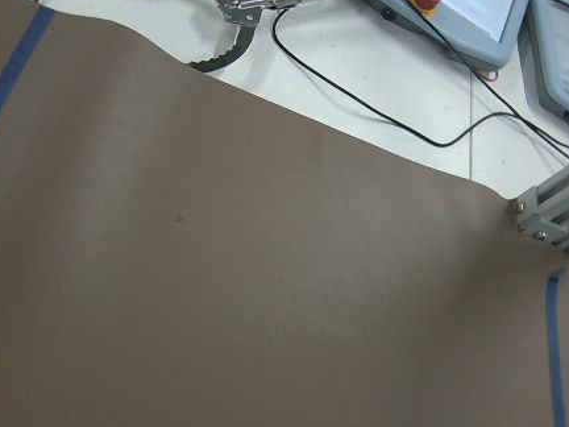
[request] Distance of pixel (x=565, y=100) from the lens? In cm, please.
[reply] 72.4
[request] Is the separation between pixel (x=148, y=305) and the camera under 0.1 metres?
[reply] No.
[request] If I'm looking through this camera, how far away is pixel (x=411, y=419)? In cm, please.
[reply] 36.2
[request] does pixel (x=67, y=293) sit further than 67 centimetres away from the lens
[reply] No.
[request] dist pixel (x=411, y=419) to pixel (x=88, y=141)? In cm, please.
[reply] 25.4
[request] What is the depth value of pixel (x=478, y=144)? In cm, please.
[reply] 67.0
